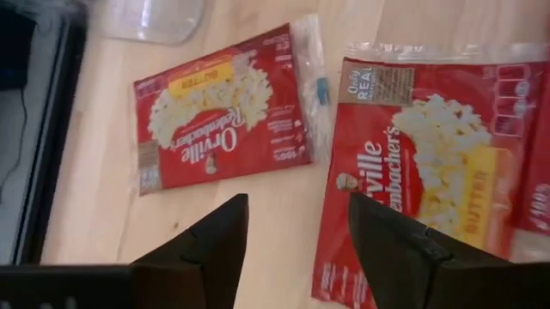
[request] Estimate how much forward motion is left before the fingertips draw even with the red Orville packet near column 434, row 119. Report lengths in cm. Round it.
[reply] Roughly 6 centimetres.
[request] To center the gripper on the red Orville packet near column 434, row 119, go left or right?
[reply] Right.
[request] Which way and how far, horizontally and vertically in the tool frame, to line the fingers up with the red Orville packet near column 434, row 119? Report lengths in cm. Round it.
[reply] Right: 8 centimetres; up: 2 centimetres.
